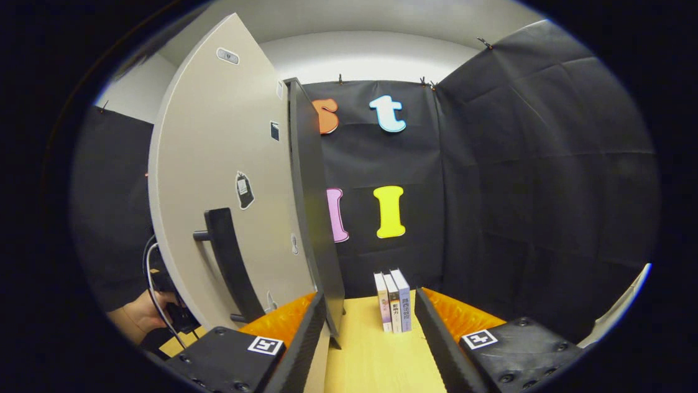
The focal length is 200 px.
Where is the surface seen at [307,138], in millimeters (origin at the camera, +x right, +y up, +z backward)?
(-118, 184, -527)

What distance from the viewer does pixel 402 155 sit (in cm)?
98.8

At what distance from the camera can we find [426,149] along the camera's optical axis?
0.988 meters

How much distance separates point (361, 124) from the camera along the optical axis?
0.976m

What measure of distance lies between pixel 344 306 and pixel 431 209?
2.340 feet

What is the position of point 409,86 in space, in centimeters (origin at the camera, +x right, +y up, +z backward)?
(34.7, 75.9, -99.2)

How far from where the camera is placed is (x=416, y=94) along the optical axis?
990 millimetres

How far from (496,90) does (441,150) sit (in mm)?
509

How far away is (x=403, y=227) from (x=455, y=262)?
36.8cm

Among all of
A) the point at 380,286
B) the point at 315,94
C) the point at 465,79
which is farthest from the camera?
the point at 315,94

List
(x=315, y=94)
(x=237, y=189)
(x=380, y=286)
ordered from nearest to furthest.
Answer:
(x=237, y=189) → (x=380, y=286) → (x=315, y=94)

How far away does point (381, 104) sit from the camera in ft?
3.204

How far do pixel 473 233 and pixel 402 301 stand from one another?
1.676ft

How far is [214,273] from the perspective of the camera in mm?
140

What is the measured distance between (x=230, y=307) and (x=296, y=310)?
9.6 centimetres

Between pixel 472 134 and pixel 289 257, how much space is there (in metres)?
0.889

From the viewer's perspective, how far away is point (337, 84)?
970 mm

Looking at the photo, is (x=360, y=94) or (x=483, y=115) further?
(x=360, y=94)

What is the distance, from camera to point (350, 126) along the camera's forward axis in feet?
3.196

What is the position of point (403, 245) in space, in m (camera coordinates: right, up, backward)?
(0.287, -0.295, -1.003)

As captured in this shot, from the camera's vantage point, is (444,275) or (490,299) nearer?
(490,299)

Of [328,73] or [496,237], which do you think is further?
[328,73]

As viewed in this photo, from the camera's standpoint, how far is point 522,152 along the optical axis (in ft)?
1.564
